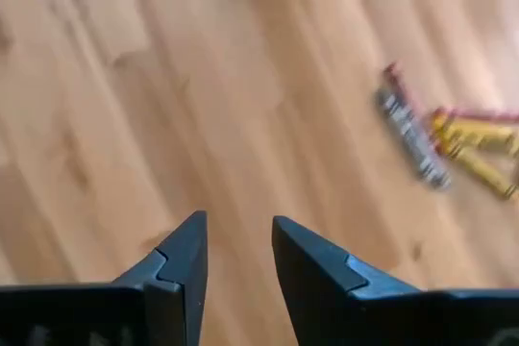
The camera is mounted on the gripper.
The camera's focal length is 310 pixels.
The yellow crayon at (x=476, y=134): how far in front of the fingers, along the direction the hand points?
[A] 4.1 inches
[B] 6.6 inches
[B]

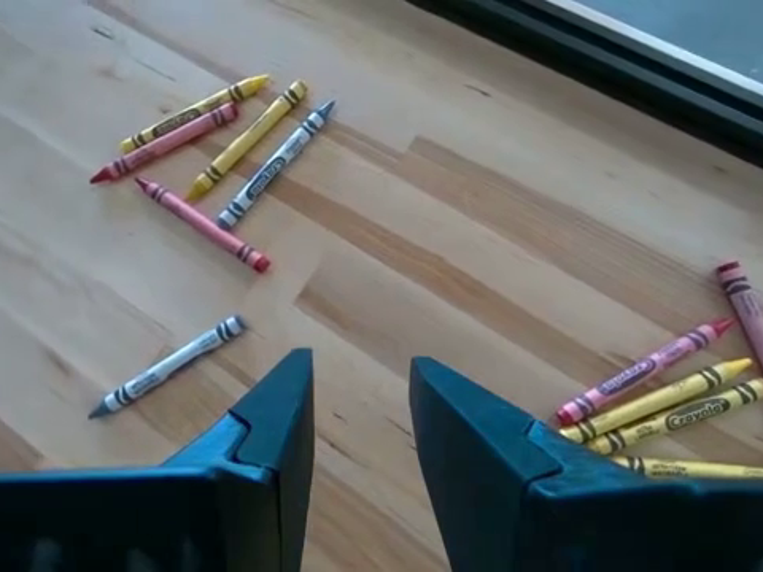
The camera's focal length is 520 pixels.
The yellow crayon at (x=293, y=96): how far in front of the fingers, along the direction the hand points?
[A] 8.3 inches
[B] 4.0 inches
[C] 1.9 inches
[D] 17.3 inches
[A]

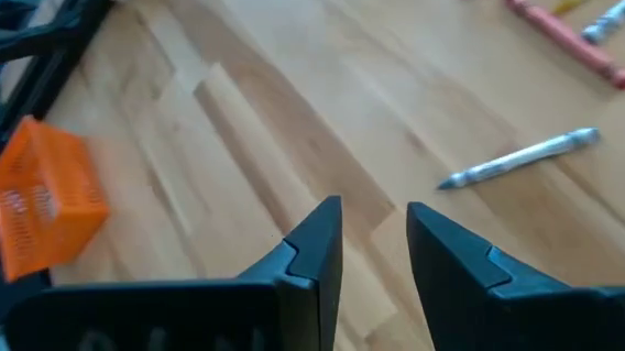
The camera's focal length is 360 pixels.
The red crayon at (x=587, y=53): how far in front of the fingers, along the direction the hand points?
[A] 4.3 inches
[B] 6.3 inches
[A]

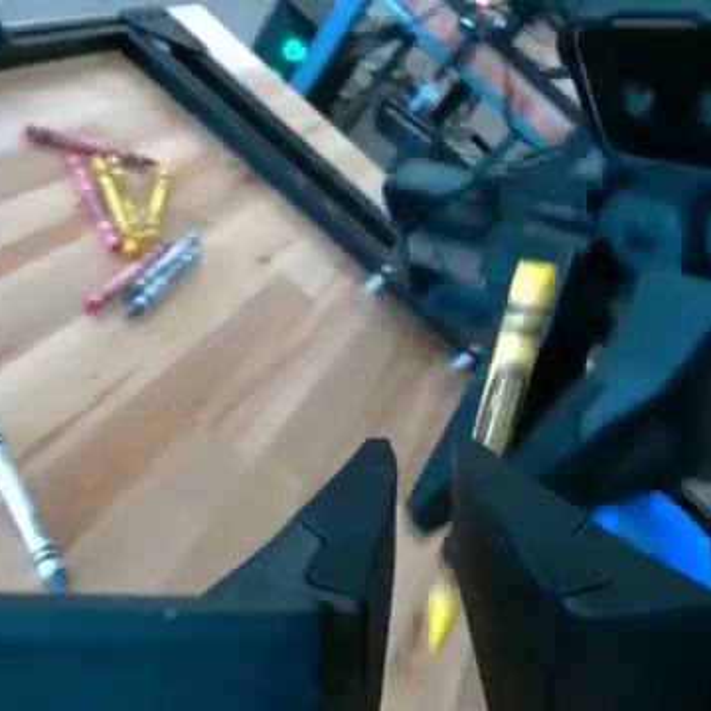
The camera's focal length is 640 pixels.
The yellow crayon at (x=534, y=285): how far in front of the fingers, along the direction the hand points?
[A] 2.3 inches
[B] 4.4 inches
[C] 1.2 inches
[A]

